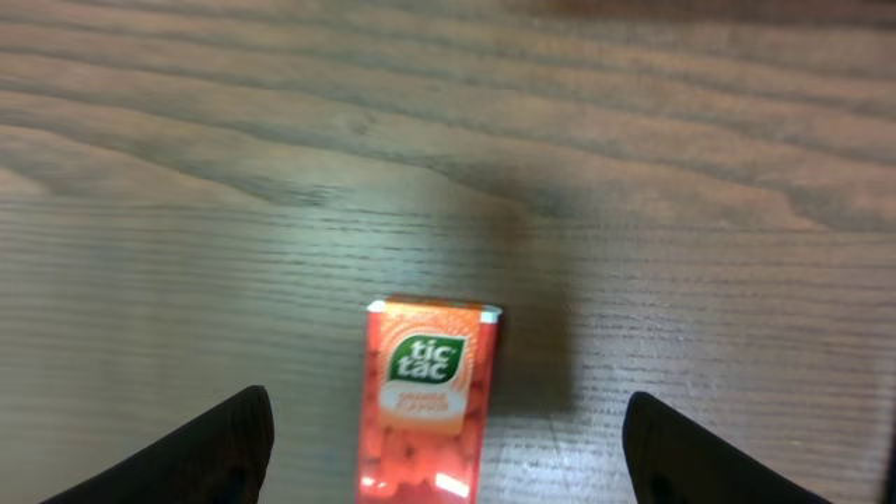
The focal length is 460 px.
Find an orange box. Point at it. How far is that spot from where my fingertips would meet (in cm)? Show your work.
Where the fingertips would meet: pixel (439, 421), depth ≈ 9.6 cm
Orange box: pixel (430, 336), depth ≈ 13.4 cm
Ahead = object depth - fingertip depth = 13.4 - 9.6 = 3.8 cm
Right of the fingertips ≈ -0.3 cm
Down from the fingertips ≈ -1.1 cm
Distance = √(ahead² + right² + down²) = √(3.8² + (-0.3)² + (-1.1)²) = 4.0 cm
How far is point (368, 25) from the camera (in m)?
0.146
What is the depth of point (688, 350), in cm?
14.2
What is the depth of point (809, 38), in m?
0.139
